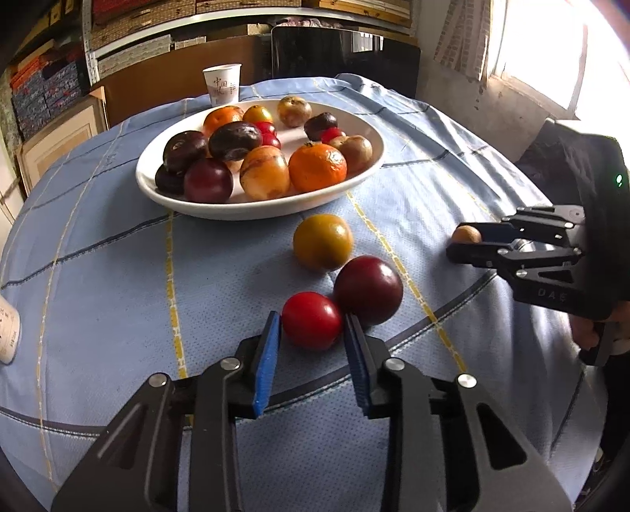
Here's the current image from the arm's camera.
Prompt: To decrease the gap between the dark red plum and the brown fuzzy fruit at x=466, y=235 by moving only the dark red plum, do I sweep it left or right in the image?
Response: right

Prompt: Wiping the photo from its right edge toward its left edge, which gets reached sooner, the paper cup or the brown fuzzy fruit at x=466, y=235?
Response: the brown fuzzy fruit

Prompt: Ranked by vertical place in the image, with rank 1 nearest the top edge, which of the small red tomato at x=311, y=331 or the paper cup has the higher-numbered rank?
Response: the small red tomato

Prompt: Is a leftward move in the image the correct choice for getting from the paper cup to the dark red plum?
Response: no

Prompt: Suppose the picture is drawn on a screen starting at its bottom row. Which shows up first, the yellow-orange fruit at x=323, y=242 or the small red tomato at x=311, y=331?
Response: the small red tomato

